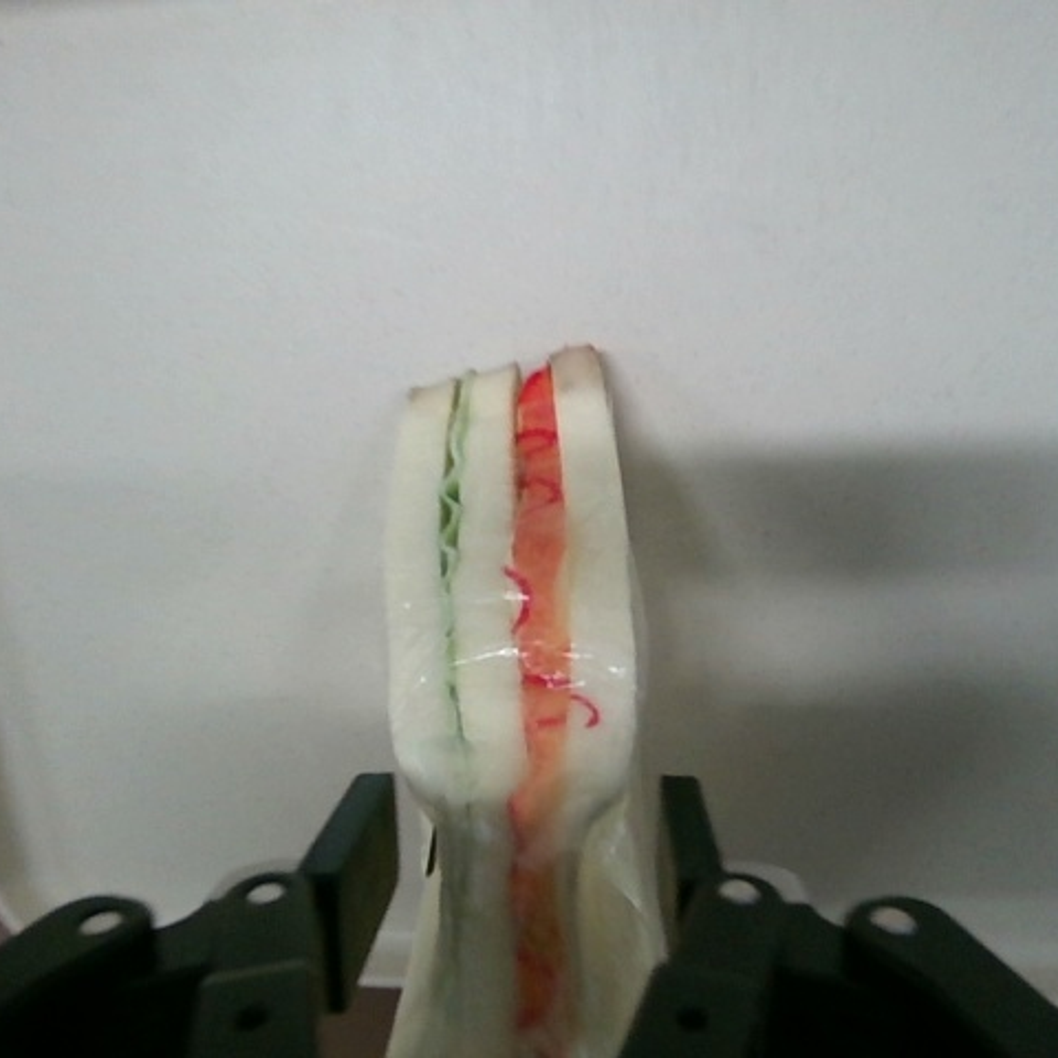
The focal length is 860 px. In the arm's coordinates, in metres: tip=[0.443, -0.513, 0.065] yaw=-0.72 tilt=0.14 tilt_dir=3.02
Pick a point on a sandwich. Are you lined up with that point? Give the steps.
Sandwich: at (510, 640)
Going straight down, the gripper lands at: (531, 814)
Gap right in the image ≈ -0.004 m
Gap up in the image ≈ 0.034 m
Image right, in the arm's axes = (cos(yaw), sin(yaw)) = (cos(-0.72), sin(-0.72)) = (0.752, -0.659)
Image up, in the arm's axes = (-sin(yaw), cos(yaw)) = (0.659, 0.752)
Move = gap right · image right + gap up · image up = -0.004 · (0.752, -0.659) + 0.034 · (0.659, 0.752) = (0.019, 0.028) m
New position = tip + move = (0.443, -0.513) + (0.019, 0.028) = (0.462, -0.485) m
Length of the move = √(0.019² + 0.028²) = 0.034 m
Lined up (within 0.02 m)? 0.034 ≥ 0.02, so no
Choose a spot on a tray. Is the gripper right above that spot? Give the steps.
Tray: at (944, 265)
Going straight down, the gripper lands at: (531, 814)
Gap right in the image ≈ 0.084 m
Gap up in the image ≈ 0.103 m
Image right, in the arm's axes = (cos(yaw), sin(yaw)) = (cos(-0.72), sin(-0.72)) = (0.752, -0.659)
Image up, in the arm's axes = (-sin(yaw), cos(yaw)) = (0.659, 0.752)
Move = gap right · image right + gap up · image up = 0.084 · (0.752, -0.659) + 0.103 · (0.659, 0.752) = (0.131, 0.022) m
New position = tip + move = (0.443, -0.513) + (0.131, 0.022) = (0.574, -0.491) m
Length of the move = √(0.131² + 0.022²) = 0.133 m
Lined up (within 0.02 m)? 0.133 ≥ 0.02, so no
